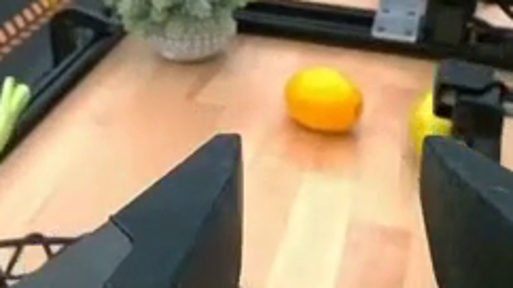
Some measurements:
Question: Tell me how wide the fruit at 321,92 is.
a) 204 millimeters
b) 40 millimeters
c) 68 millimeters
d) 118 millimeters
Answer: c

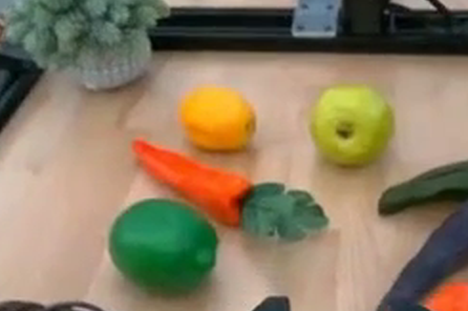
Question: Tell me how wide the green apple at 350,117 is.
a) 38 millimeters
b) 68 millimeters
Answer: b

